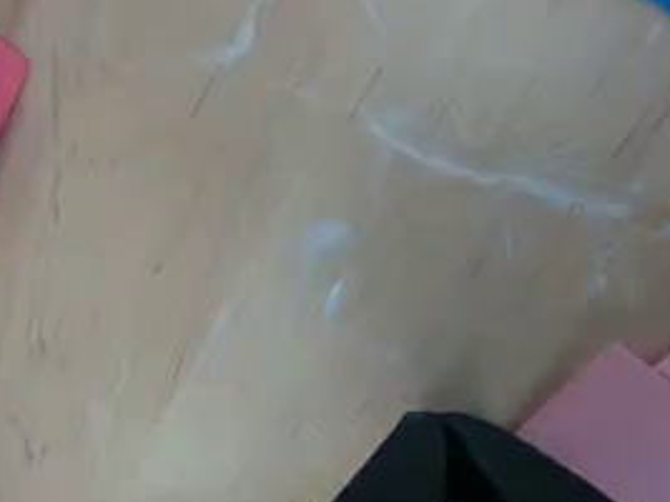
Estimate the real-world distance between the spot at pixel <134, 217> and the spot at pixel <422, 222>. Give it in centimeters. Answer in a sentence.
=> The segment joining the spot at pixel <134, 217> and the spot at pixel <422, 222> has a length of 4.2 cm.
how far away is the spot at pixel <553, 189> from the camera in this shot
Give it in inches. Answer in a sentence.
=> The distance between the lens and the spot at pixel <553, 189> is 3.6 in.
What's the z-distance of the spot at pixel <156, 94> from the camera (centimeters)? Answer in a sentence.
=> The camera is separated from the spot at pixel <156, 94> by 10.7 cm.
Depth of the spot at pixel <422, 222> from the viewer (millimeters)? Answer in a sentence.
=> In camera coordinates, the spot at pixel <422, 222> has a depth of 98 mm.
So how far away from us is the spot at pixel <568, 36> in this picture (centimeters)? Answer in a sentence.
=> Measured from the camera, the spot at pixel <568, 36> is 8.6 cm away.
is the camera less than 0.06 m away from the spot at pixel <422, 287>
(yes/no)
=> no
